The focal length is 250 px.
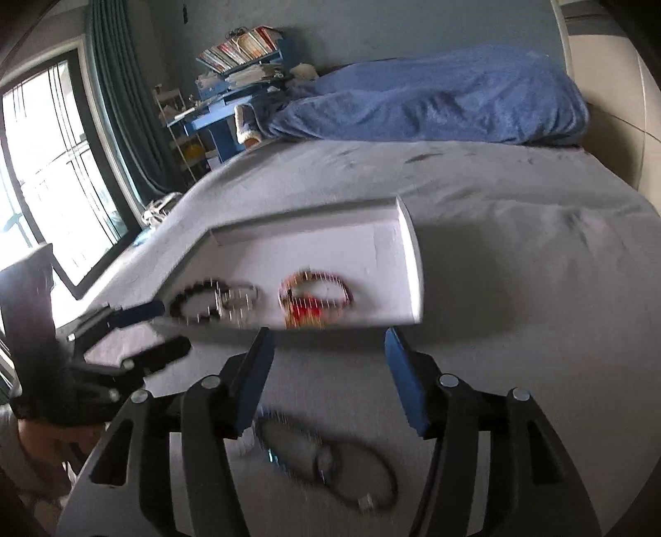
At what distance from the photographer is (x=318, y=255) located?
30.2 cm

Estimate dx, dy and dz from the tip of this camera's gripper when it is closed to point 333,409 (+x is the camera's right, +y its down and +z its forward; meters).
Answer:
(0.003, 0.061, 0.032)

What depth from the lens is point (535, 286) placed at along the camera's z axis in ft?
0.619

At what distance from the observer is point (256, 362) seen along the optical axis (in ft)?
0.306

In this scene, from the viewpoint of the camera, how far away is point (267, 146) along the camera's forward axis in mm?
866

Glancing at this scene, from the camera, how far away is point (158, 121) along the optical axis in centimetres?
145.6

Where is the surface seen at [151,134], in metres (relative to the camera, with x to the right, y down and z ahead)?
(-1.394, -1.081, 1.440)

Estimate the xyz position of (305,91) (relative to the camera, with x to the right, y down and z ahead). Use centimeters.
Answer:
(-10.7, -87.5, 101.2)

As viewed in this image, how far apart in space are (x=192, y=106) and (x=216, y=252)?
1.512 m

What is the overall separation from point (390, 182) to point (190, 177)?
6.682 feet

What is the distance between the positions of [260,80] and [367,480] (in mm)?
1434

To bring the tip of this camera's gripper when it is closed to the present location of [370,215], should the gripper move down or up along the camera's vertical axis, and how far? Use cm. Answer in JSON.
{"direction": "up", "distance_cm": 10.8}

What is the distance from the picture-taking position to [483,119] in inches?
23.44

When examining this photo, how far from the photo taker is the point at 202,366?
21.2 centimetres

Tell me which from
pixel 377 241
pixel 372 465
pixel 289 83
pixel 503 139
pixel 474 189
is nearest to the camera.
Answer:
pixel 372 465

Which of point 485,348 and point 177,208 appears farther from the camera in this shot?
point 177,208

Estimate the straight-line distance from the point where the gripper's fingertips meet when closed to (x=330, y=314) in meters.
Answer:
0.091

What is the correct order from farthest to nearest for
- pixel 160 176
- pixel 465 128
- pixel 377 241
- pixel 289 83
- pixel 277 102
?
pixel 160 176
pixel 289 83
pixel 277 102
pixel 465 128
pixel 377 241

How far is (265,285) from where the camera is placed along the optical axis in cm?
28.4

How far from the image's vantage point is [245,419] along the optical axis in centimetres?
7.0

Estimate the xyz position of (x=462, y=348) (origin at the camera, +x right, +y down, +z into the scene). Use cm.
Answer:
(10.5, 6.0, 17.1)

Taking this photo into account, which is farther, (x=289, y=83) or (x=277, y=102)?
(x=289, y=83)

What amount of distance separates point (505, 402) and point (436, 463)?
37 mm

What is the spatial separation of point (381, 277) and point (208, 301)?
20.4cm

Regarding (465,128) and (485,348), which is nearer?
(485,348)

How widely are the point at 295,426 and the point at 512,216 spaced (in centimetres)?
36.2

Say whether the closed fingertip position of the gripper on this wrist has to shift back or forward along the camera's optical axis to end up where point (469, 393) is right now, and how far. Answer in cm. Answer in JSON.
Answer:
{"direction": "back", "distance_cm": 6.3}
